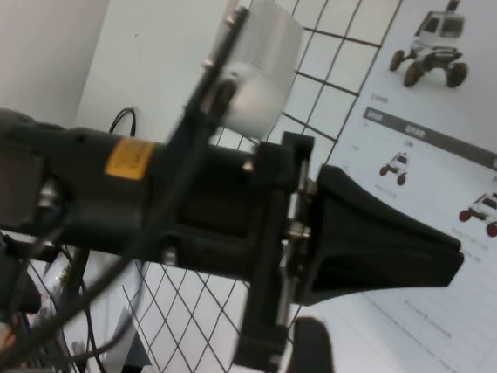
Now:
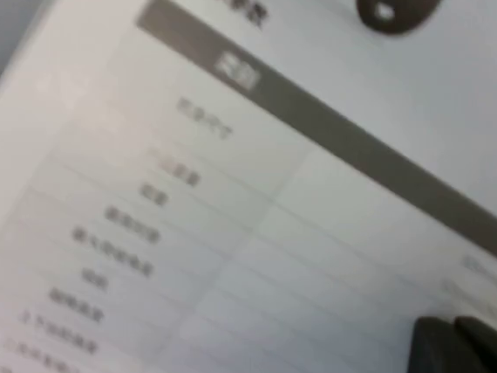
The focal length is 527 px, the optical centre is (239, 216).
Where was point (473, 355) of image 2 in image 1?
on the gripper
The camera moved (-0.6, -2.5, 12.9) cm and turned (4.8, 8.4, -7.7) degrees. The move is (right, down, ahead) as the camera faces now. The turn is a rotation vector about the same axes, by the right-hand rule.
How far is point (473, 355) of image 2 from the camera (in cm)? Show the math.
Match in image 1: it moves with the camera, so can't triangulate
Estimated depth ~ 9.8 cm
